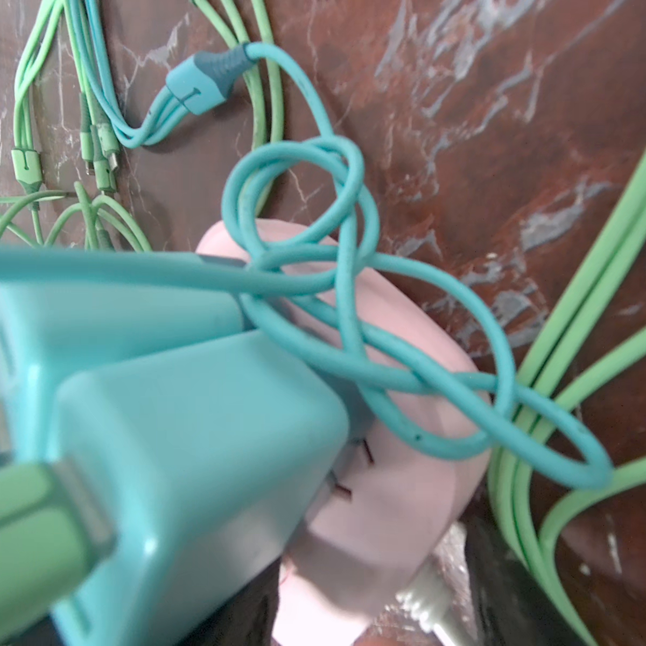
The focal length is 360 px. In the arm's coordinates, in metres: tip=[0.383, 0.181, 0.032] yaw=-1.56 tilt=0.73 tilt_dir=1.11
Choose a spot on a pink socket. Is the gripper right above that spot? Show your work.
Pink socket: at (396, 504)
Where the gripper would land: (363, 532)
Gap right in the picture ~ 0.013 m
Gap up in the picture ~ 0.016 m
Picture right, in the arm's axes = (cos(yaw), sin(yaw)) = (cos(-1.56), sin(-1.56)) = (0.011, -1.000)
Picture up, in the arm's axes = (-sin(yaw), cos(yaw)) = (1.000, 0.011)
Move = gap right * picture right + gap up * picture up = 0.013 * (0.011, -1.000) + 0.016 * (1.000, 0.011) = (0.016, -0.013) m
Target = tip + move = (0.383, 0.181) + (0.016, -0.013) = (0.399, 0.168) m
Distance to move = sqrt(0.016**2 + (-0.013)**2) = 0.021 m
Lined up (within 0.02 m)? 0.021 >= 0.02, so no
